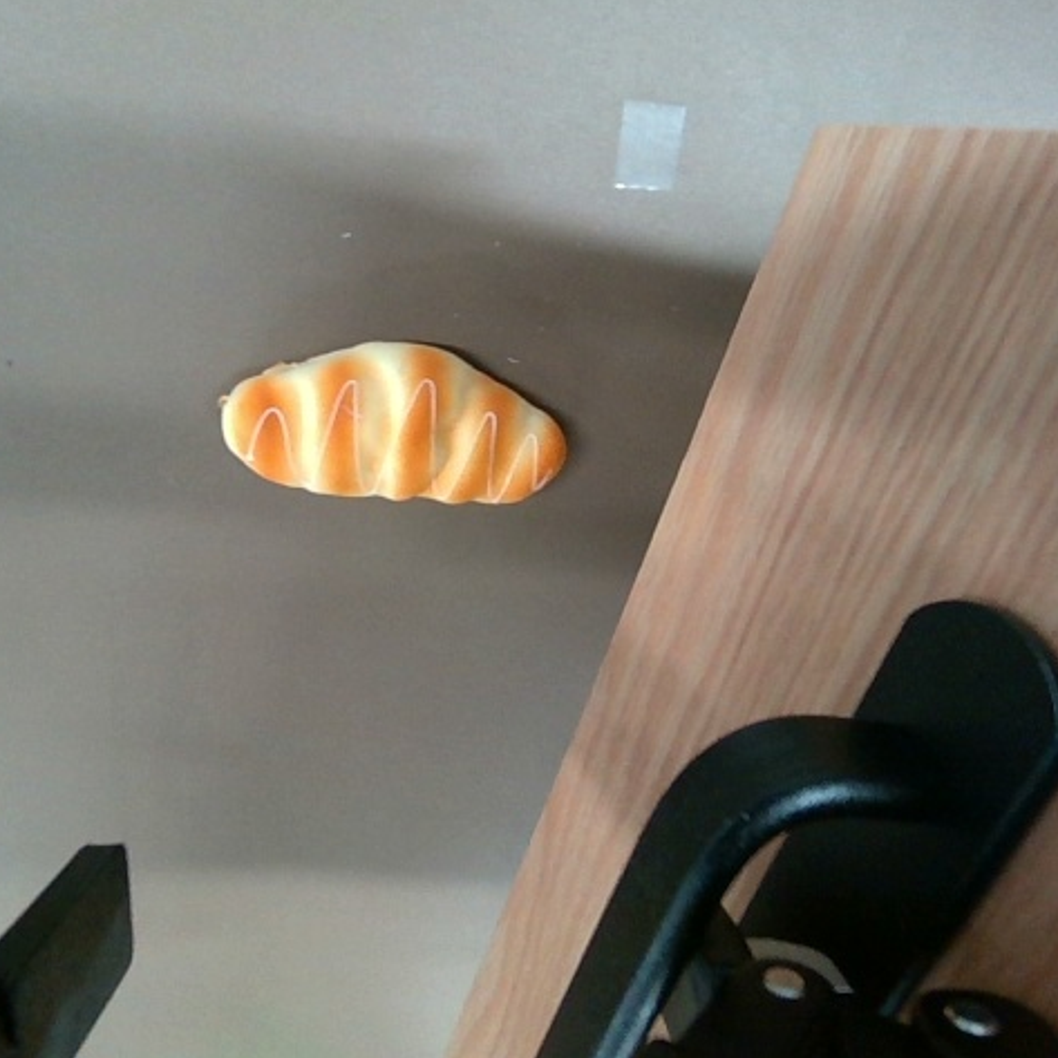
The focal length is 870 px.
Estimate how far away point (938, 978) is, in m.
0.11
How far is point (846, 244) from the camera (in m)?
0.15
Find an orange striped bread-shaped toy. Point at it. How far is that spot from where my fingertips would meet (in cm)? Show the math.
Where the fingertips would meet: at (378, 814), depth ≈ 16.3 cm
Orange striped bread-shaped toy: at (392, 423), depth ≈ 32.2 cm
Ahead = object depth − fingertip depth = 32.2 − 16.3 = 15.9 cm
Right of the fingertips ≈ -0.7 cm
Down from the fingertips ≈ -9.4 cm
Straight-line distance = √(ahead² + right² + down²) = √(15.9² + (-0.7)² + (-9.4)²) = 18.5 cm
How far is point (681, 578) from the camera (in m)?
0.18
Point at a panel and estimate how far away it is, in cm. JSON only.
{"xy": [884, 432], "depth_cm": 13.3}
